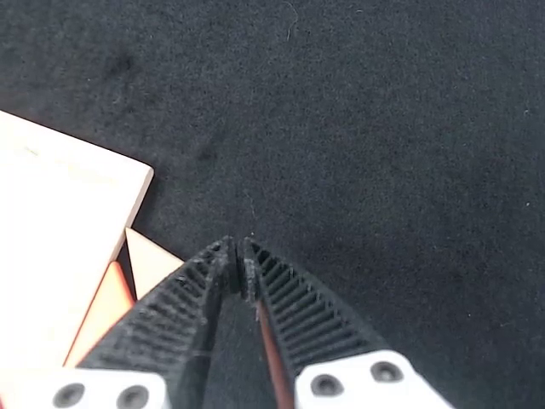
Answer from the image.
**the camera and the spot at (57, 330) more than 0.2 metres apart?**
nope

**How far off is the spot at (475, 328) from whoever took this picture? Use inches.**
Roughly 6.8 inches.

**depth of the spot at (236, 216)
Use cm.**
Its depth is about 17.2 centimetres.

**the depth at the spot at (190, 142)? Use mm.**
It's roughly 176 millimetres from the lens.

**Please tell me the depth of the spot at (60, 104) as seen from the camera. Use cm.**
The depth is 17.3 centimetres.

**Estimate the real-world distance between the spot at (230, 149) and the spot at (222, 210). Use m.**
~0.028 metres

